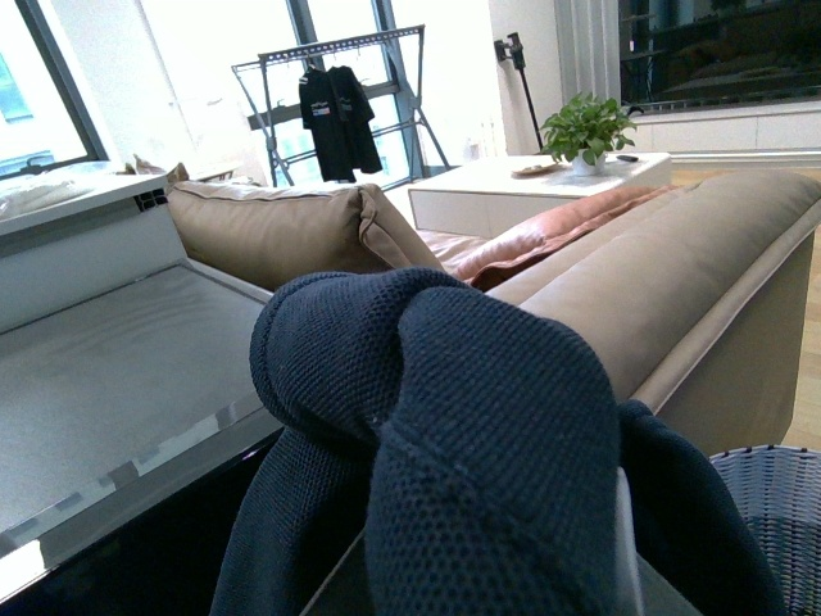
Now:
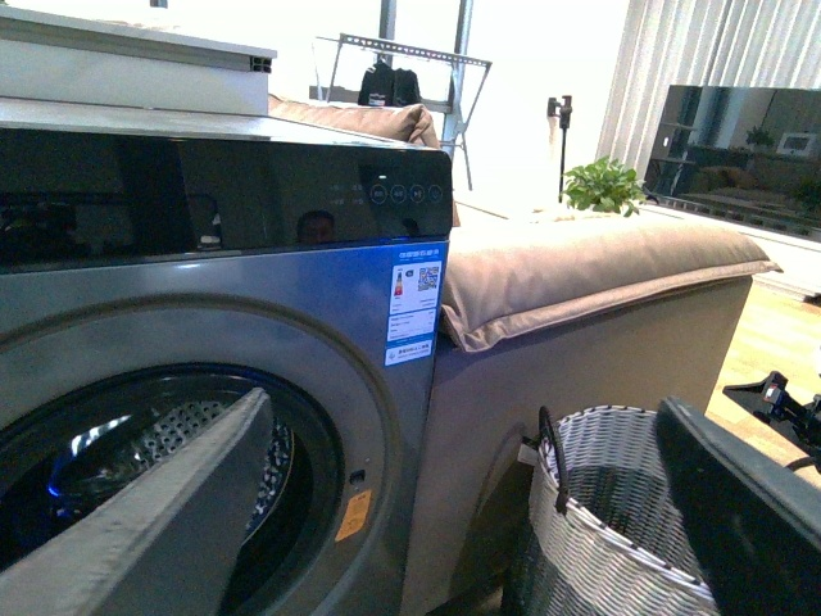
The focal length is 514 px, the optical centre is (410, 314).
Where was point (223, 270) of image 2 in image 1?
out of view
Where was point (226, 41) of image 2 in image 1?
[97, 194]
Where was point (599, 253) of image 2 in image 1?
[642, 301]
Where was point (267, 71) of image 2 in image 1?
[162, 201]
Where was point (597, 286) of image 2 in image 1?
[654, 350]
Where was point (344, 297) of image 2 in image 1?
out of view
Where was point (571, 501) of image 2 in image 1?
out of view
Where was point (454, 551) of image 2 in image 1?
out of view
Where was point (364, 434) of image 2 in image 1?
out of view
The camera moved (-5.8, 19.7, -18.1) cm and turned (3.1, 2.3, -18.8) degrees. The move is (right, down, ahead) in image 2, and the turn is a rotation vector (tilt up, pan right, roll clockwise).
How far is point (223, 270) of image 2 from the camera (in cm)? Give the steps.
In image 1: out of view, so can't triangulate
Estimated depth: about 39.3 cm
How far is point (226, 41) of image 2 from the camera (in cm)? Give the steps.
In image 1: (97, 194)
Lens distortion: small
Corrected for the turn = (97, 194) rotated by (-3.1, -2.3, 18.8) degrees = (126, 122)
Shift in x = 126 - 226 = -100 px
Pixels from centre = 126 - 410 = -284 px
Depth = (focal length * move right - pixels from centre * move ahead) / shift = (514 * (-5.8) - (-284) * (-18.1)) / (-100) = (-2981.2 - 5140.4) / (-100) = -8121.6 / (-100) = 81.2 cm
